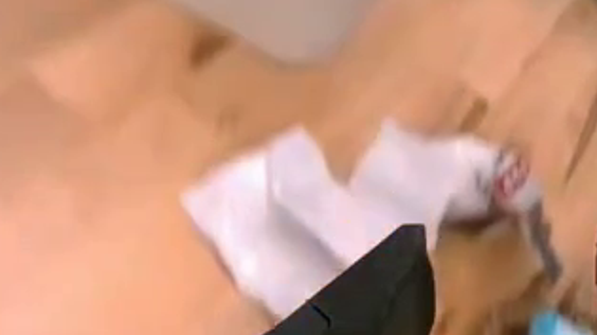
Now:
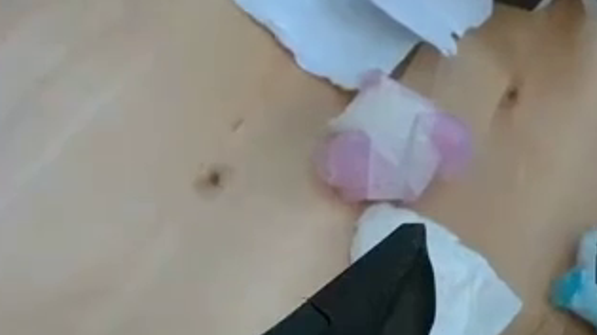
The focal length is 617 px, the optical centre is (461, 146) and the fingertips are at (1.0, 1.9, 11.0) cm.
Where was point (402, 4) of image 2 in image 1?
[346, 237]
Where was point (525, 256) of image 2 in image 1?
out of view
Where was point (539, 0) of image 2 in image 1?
[483, 231]
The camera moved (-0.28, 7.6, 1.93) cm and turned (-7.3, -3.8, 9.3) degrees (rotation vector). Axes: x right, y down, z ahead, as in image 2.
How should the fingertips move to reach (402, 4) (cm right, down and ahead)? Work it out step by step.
In image 1: (346, 237)
Lens distortion: small
Without the rotation = (346, 237) rotated by (7.3, 3.8, -9.3) degrees = (398, 171)
Parallax in y = 171 - 4 = 167 px
Pixels from centre = 171 - 146 = 25 px
Depth = (focal length × move down - pixels from centre × move ahead) / parallax = (617 × 7.6 - 25 × 1.93) / 167 = (4689.2 - 48.25) / 167 = 4640.95 / 167 = 27.8 cm
Right of the camera = (x - centre x) × depth / focal length = (402 - 461) × 27.8 / 617 = -2.7 cm
Down from the camera = (y - centre y) × depth / focal length = (4 - 146) × 27.8 / 617 = -6.4 cm
From the fingertips = (right, down, depth) - fingertips = (-2.7, -6.4, 27.8) - (1.0, 1.9, 11.0) = (-3.7, -8.3, 16.8) cm
Between the fingers? no
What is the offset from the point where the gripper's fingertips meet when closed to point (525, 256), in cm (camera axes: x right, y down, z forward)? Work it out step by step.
In image 1: out of view, so can't triangulate
Depth ≈ 27.1 cm
Right of the camera = (x - centre x) × depth / focal length = (525 - 461) × 27.1 / 617 = 2.8 cm
Down from the camera = (y - centre y) × depth / focal length = (256 - 146) × 27.1 / 617 = 4.8 cm
From the fingertips = (right, down, depth) - fingertips = (2.8, 4.8, 27.1) - (1.0, 1.9, 11.0) = (1.8, 2.9, 16.1) cm
Between the fingers? no
